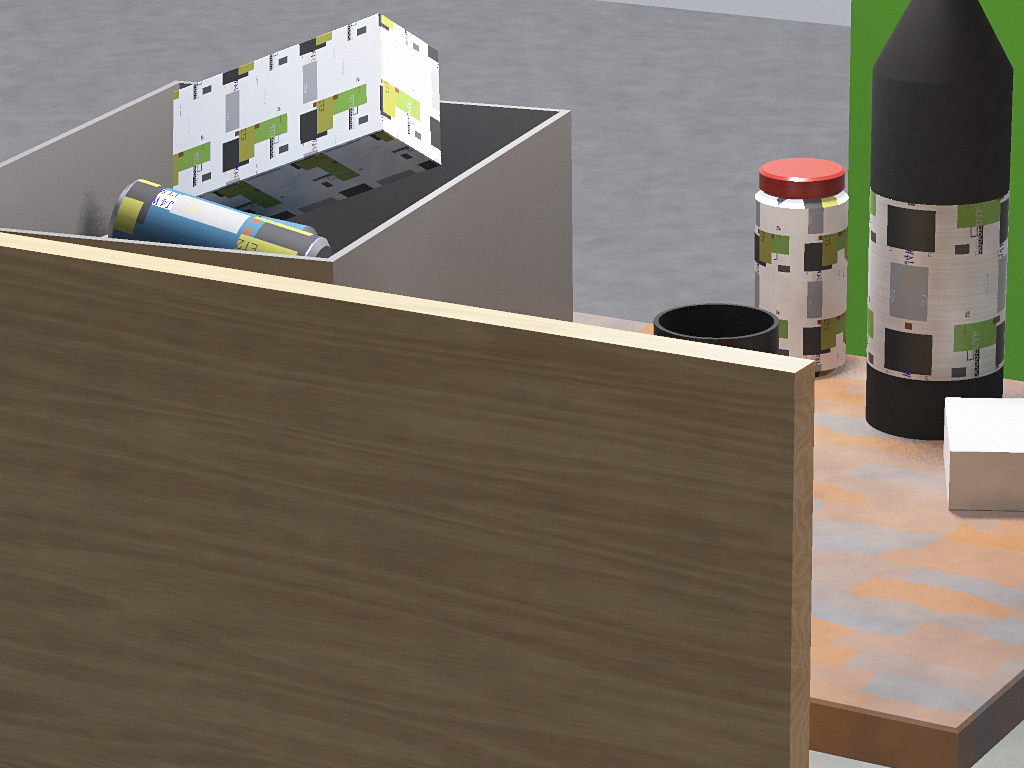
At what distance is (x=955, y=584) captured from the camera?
191.7cm

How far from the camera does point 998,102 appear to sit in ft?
6.899

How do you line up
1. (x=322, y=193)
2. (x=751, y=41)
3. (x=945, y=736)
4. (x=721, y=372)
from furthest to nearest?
(x=751, y=41), (x=322, y=193), (x=945, y=736), (x=721, y=372)

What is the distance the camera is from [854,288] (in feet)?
12.074

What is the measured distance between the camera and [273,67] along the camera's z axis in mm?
2208

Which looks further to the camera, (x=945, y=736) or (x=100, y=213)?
(x=100, y=213)

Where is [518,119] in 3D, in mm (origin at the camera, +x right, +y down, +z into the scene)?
(4, -181, 2314)

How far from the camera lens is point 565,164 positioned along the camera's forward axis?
230.4cm

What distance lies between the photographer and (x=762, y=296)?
2277mm

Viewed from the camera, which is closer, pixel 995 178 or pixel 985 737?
pixel 985 737

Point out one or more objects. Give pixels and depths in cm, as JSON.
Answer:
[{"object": "box", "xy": [311, 122], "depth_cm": 217.2}]

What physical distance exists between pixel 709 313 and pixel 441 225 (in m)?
0.195

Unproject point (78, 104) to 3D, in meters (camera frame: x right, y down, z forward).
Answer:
(-0.824, -0.531, 6.430)

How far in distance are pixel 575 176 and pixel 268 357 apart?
426.4cm

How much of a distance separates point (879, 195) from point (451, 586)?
639 mm

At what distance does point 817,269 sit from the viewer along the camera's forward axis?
7.404ft

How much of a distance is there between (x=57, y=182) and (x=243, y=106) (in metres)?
0.139

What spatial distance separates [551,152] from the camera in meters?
2.275
